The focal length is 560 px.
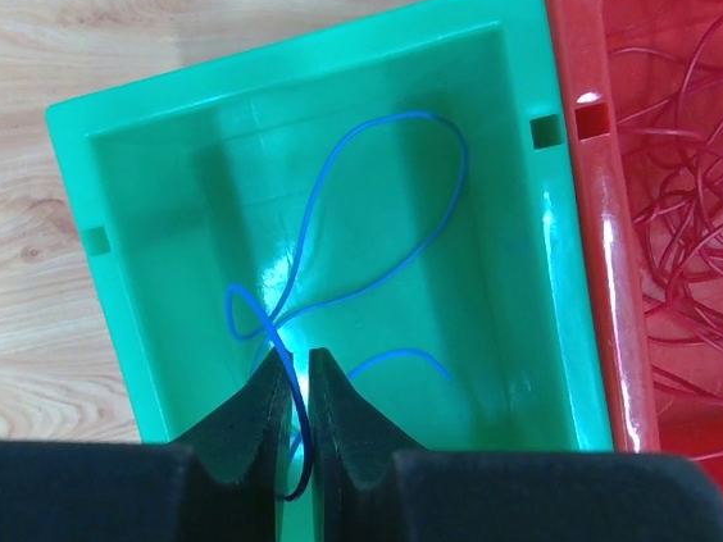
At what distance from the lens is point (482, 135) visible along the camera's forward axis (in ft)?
0.558

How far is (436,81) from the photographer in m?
0.172

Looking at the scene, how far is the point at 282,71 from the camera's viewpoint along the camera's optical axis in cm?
12.7

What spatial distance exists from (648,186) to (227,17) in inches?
6.41

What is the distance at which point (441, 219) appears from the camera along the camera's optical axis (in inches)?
8.26

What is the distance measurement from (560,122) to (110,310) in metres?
0.117

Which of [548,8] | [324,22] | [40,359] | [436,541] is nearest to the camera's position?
[436,541]

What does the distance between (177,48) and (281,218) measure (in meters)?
0.075

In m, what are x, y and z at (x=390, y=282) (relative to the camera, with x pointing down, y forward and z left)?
(0.005, 0.214, -0.010)

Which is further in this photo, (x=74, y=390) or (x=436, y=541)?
(x=74, y=390)

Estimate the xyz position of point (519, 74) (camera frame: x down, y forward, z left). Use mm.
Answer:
(-43, 127, -34)

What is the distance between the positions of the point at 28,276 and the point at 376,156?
151 mm

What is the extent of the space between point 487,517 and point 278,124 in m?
0.184

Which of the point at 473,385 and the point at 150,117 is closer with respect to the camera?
the point at 150,117

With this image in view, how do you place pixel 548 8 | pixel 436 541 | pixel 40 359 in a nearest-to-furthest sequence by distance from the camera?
1. pixel 436 541
2. pixel 548 8
3. pixel 40 359

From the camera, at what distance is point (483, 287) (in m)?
0.213

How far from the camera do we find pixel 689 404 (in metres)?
0.220

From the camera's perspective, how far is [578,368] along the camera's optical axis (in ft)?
0.455

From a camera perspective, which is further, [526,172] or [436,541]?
[526,172]

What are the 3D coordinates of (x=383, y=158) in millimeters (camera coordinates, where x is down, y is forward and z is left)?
(-41, 206, -8)

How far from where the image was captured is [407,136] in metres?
0.205

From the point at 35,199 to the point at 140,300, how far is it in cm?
11.1

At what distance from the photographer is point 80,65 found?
0.668 ft
